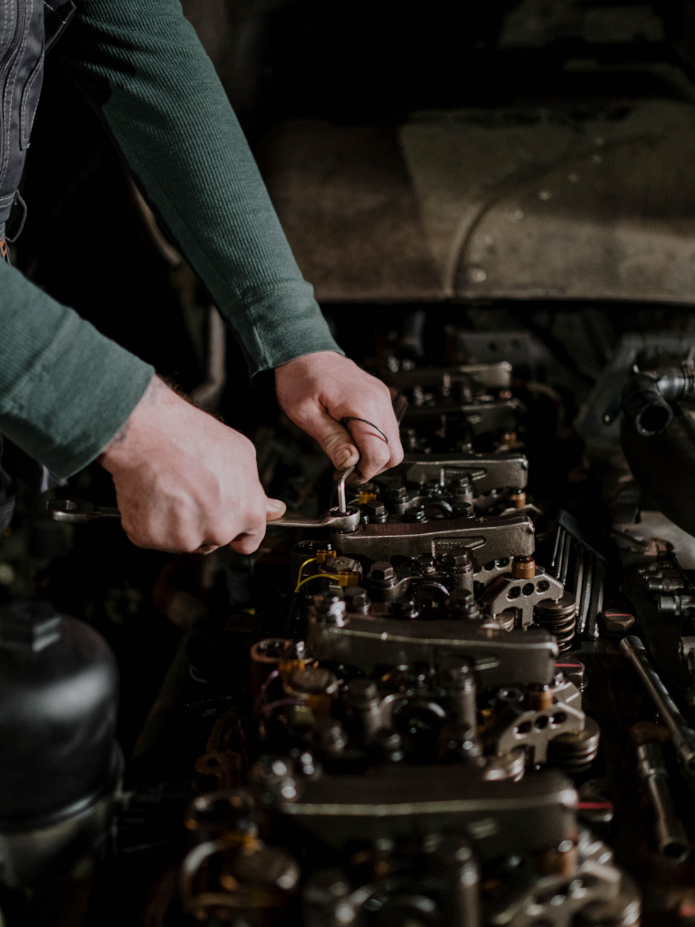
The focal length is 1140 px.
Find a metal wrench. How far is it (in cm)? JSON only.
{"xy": [331, 519], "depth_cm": 74.7}
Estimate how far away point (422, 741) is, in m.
0.592
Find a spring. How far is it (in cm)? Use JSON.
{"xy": [575, 748], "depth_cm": 61.9}
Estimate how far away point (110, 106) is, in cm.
89.5
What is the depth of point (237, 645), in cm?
74.2
